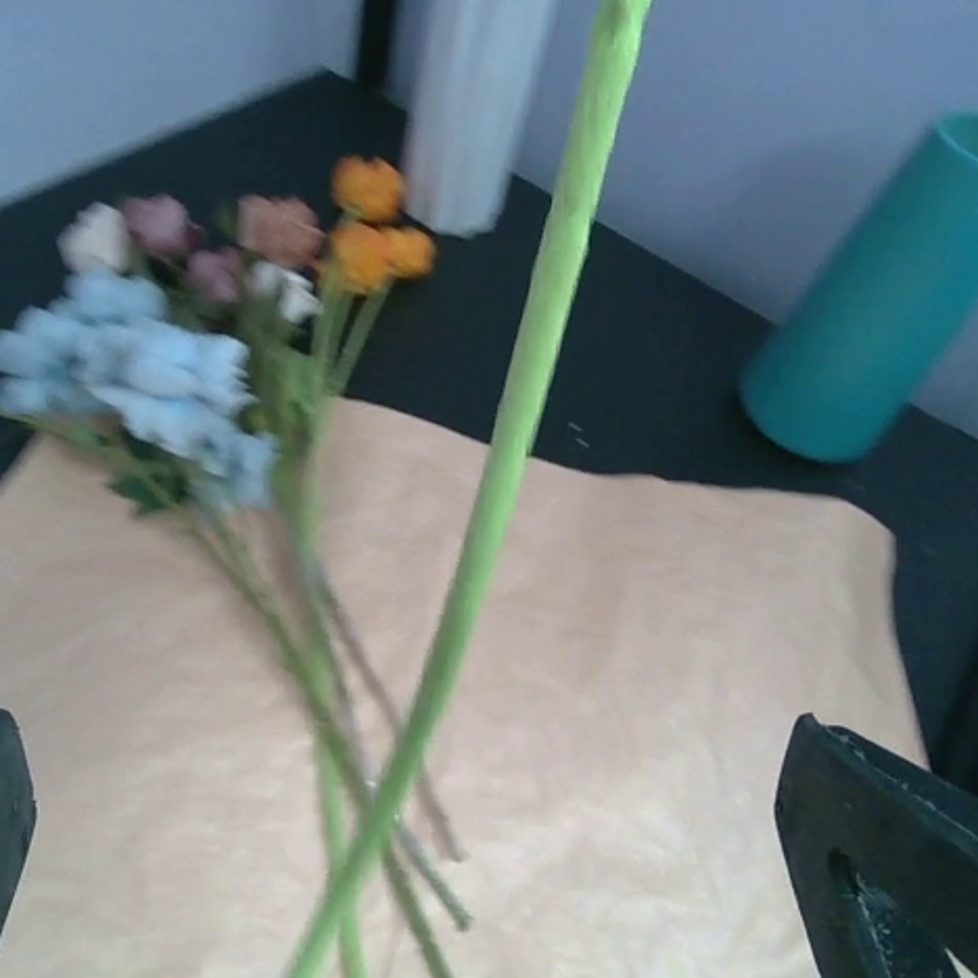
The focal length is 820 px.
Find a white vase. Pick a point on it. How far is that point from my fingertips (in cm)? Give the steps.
Where the fingertips would meet: at (405, 769), depth: about 9.6 cm
White vase: at (487, 26), depth: about 53.5 cm
Forward = object depth - fingertip depth = 53.5 - 9.6 = 43.9 cm
Right of the fingertips: about 5.7 cm
Down from the fingertips: about -33.6 cm
Total distance = sqrt(forward^2 + right^2 + down^2) = sqrt(43.9^2 + 5.7^2 + (-33.6)^2) = 55.6 cm
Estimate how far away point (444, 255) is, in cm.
64.6
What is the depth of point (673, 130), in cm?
68.7
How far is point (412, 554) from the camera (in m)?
0.47
